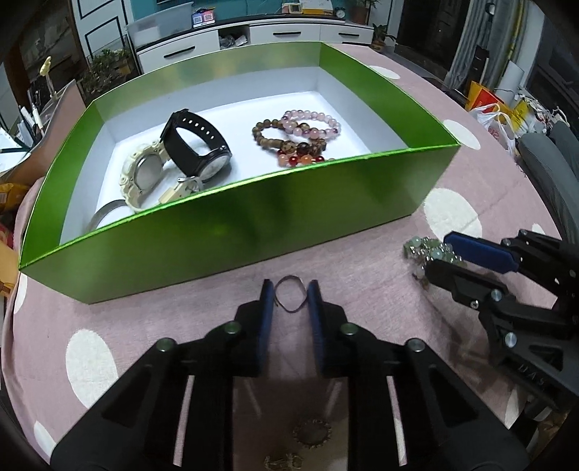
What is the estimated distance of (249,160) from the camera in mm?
178

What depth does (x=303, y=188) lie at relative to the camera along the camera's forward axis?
0.279 feet

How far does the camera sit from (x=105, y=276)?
0.294 feet

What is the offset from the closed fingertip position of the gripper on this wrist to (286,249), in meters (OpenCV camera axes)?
(-0.001, -0.023, 0.002)

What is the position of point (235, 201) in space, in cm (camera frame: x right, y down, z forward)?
(-1.9, -1.0, 7.8)

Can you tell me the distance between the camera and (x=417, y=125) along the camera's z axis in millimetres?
120

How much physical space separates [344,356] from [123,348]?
0.459 ft

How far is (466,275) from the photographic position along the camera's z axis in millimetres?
90

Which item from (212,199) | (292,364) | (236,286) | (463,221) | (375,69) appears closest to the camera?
(212,199)

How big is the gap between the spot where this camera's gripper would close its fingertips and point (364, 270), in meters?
0.050

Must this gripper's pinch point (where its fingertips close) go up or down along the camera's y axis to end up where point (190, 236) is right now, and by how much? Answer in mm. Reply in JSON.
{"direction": "up", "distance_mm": 32}

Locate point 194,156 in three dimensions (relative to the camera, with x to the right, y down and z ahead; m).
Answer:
(-0.062, -0.048, 0.133)

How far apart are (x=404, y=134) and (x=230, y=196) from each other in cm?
13.4

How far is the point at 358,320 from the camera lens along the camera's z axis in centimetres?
11.9

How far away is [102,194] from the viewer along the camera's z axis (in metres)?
0.162

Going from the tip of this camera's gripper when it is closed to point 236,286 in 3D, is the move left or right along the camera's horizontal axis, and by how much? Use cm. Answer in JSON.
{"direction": "left", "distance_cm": 3.2}

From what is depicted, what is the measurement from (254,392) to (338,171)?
119mm

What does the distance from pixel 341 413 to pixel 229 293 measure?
0.099m

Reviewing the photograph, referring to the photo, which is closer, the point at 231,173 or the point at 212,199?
the point at 212,199

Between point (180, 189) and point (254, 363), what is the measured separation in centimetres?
12.2

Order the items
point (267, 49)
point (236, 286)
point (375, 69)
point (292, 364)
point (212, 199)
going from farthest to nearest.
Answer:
point (375, 69) > point (267, 49) > point (236, 286) > point (292, 364) > point (212, 199)

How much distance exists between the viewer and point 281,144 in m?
0.170

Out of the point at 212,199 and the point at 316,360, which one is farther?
the point at 316,360

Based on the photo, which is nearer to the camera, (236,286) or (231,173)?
(236,286)

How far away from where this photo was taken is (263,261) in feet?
0.451

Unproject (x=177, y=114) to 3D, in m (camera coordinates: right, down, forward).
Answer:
(-0.089, -0.092, 0.144)
